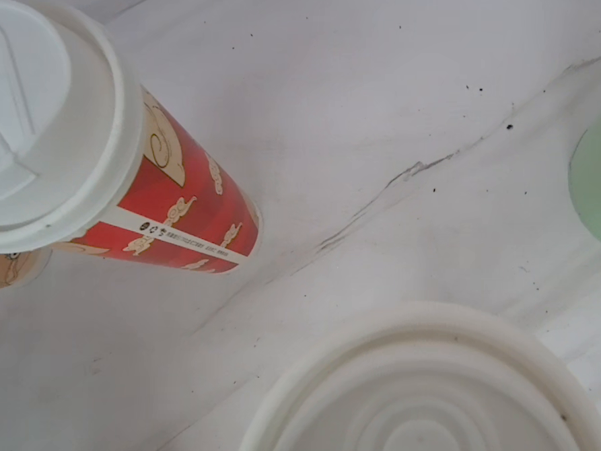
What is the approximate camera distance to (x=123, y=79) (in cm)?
18.9

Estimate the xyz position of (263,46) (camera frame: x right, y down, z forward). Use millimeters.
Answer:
(-22, -126, 378)

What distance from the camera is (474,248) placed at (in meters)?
0.30

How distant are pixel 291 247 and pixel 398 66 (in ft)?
0.49

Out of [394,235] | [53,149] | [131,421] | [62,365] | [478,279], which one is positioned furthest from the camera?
[62,365]

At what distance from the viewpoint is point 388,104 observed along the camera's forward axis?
1.112 feet

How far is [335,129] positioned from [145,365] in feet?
0.67

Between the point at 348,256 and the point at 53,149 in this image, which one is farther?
the point at 348,256

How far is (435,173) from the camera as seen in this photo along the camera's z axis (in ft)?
1.04

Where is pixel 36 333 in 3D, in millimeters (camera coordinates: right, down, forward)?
(-177, 74, 375)

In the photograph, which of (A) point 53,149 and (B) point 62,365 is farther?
(B) point 62,365

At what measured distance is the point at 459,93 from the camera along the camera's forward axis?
0.33 metres

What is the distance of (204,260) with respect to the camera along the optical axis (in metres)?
0.29

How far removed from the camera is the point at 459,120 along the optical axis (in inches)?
12.63

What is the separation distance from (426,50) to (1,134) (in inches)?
10.43

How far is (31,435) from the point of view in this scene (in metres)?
0.36

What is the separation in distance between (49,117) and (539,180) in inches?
10.70

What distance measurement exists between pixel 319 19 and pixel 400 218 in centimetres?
16.0

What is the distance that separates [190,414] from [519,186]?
271mm

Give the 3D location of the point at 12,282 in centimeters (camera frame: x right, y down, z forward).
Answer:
(-19.0, 4.0, 37.6)

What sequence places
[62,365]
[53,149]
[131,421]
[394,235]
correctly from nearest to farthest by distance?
1. [53,149]
2. [394,235]
3. [131,421]
4. [62,365]

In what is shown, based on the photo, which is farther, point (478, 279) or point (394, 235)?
point (394, 235)

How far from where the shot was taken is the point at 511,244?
290 millimetres
